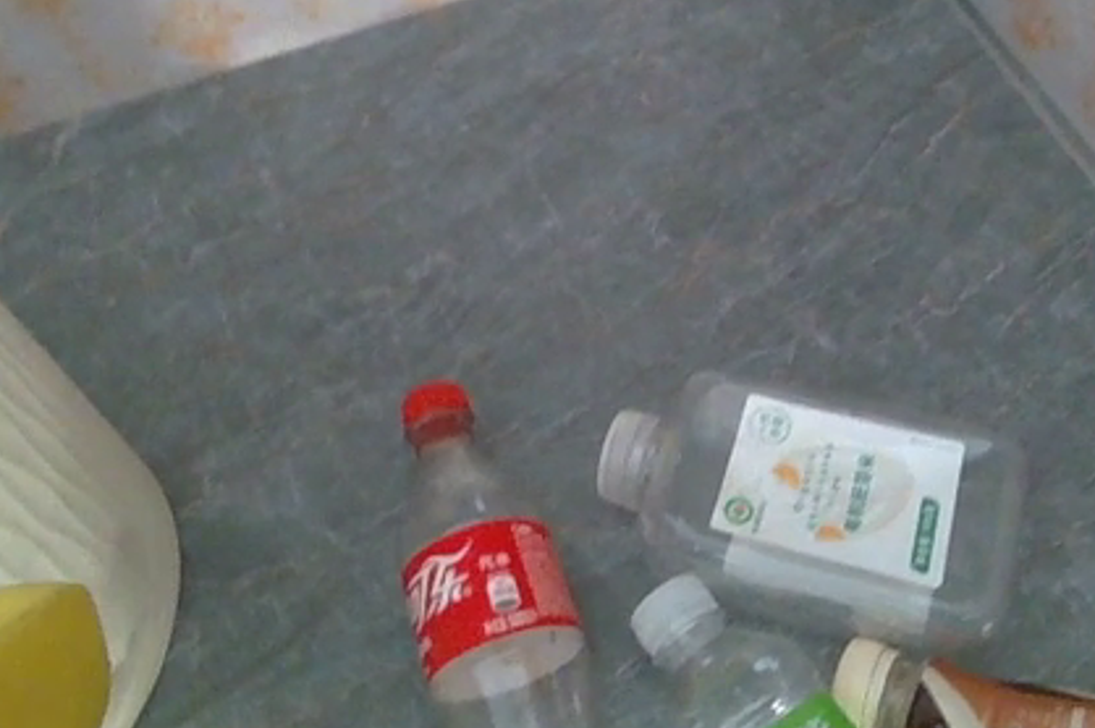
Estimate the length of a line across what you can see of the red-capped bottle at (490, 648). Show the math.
True size ≈ 5.8 cm
Edge pixels: (426, 668), (579, 622)
Size in pixels = sqrt((579 - 426)^2 + (668 - 622)^2) = 160 px
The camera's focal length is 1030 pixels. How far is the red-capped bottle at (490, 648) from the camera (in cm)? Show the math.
Distance from the camera = focal length * true size / size in pixels = 1030 * 5.8 / 160 = 37.3 cm
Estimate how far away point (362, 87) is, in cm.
64.7
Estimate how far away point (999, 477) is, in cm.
38.8
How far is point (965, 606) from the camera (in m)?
0.363
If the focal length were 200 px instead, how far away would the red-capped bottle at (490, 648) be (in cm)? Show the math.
Distance from the camera = focal length * true size / size in pixels = 200 * 5.8 / 160 = 7.2 cm
